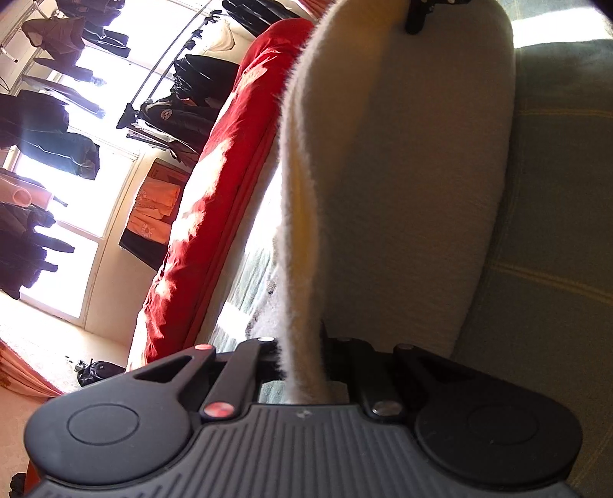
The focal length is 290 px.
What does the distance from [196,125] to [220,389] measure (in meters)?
1.586

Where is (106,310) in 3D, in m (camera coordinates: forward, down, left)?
(2.024, 0.440, 1.708)

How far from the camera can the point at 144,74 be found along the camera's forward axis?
1.857m

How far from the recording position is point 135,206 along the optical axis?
5.071 feet

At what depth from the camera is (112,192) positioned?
6.516ft

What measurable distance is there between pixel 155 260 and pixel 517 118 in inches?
74.11

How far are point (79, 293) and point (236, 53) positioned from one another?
2551mm

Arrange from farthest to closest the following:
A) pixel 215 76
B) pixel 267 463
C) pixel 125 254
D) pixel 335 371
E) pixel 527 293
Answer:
pixel 125 254, pixel 215 76, pixel 527 293, pixel 335 371, pixel 267 463

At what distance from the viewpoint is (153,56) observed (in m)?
1.849

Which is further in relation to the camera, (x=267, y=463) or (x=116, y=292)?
(x=116, y=292)

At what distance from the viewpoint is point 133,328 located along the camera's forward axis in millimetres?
2132

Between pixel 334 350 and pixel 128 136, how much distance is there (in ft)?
7.721

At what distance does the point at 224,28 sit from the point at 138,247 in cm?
199.9

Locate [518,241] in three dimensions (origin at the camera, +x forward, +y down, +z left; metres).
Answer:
(0.164, -0.013, -0.156)

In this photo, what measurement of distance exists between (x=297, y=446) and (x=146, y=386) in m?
0.044

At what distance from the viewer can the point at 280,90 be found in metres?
0.781

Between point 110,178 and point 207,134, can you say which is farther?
point 110,178

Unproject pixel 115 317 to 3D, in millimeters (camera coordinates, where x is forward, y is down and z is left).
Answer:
(2063, 505, 1639)

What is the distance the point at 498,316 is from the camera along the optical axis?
6.35 inches

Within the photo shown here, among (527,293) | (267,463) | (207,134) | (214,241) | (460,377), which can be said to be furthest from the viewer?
(207,134)

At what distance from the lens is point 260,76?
0.766m

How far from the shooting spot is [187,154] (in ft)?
5.757
